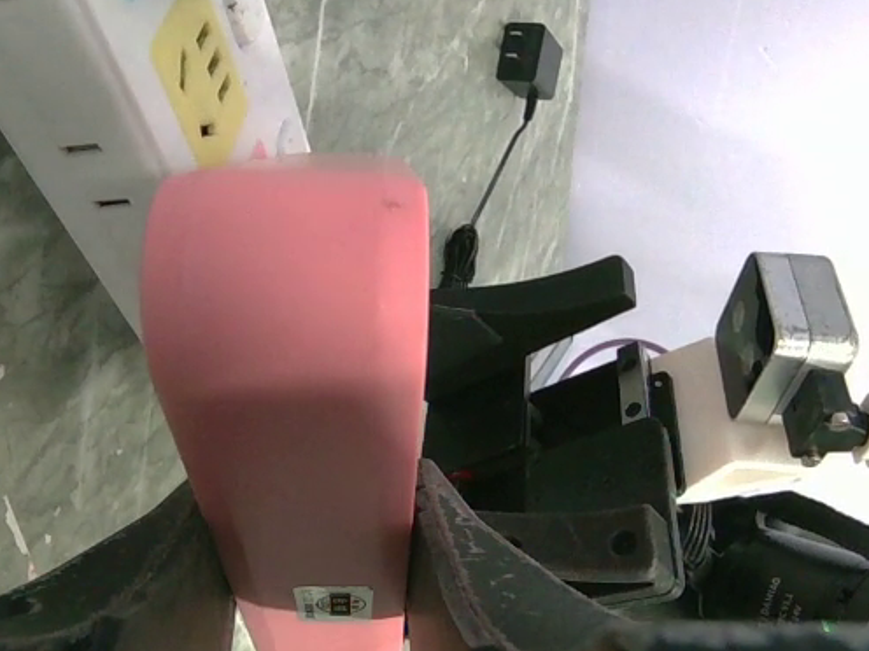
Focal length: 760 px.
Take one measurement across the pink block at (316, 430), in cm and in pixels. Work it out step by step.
Actual size ~ 3.1 cm
Opposite edges: (172, 430), (419, 430)
Apparent size = 419 - 172 = 247 px
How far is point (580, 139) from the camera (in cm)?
72.6
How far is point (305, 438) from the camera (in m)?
0.10
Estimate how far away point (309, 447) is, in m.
0.10
